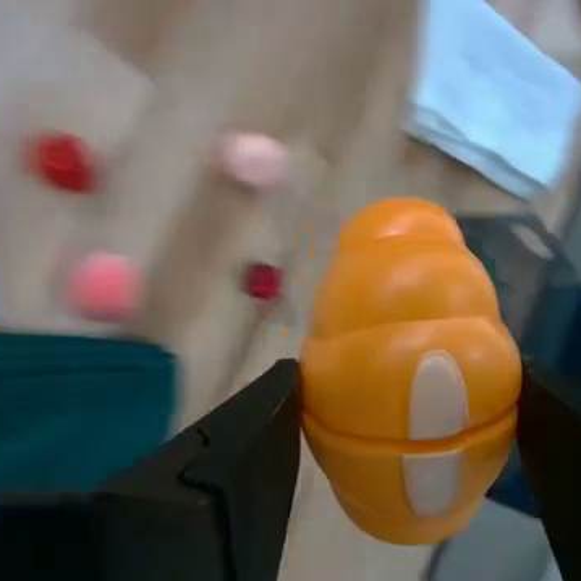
Operator: Which thirds line could the orange toy fruit at (410, 358) reach without crossing the centre of the frame: right or left?
Robot: right
Operator: After the wrist spins the camera 180 degrees about its viewing axis, where does the dark green cloth at (21, 411) appear, left or right?
Robot: right
